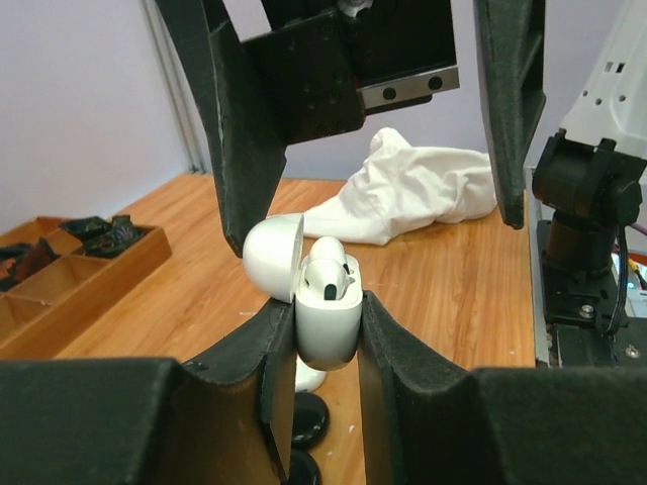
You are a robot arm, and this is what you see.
Checking: how far is the open white charging case at x=326, y=328 from the white cloth at x=414, y=191?
[A] 0.326 m [B] 0.225 m [C] 0.155 m [D] 0.473 m
[D]

Straight-line distance, the point at x=288, y=156 to the point at x=437, y=303?
[A] 0.557 m [B] 0.137 m [C] 0.068 m [D] 0.276 m
[A]

What depth does the camera see the point at x=298, y=51 at?
[A] 0.016 m [B] 0.160 m [C] 0.035 m [D] 0.075 m
[B]

Under 0.9 m from the camera, the white cloth at x=414, y=191?
[A] No [B] Yes
[B]

Which of the point at x=525, y=426 or the open white charging case at x=326, y=328 is the shorter distance from the camera?
[A] the open white charging case at x=326, y=328 [B] the point at x=525, y=426
[B]

Tell me how far into the scene the point at x=437, y=303 sits, measured from the camera.
[A] 0.429 m [B] 0.246 m [C] 0.747 m [D] 1.301 m
[A]

Say how much deeper the point at x=288, y=156 sits than the point at x=352, y=336.
[A] 0.354 m [B] 1.114 m [C] 0.760 m [D] 0.519 m
[C]

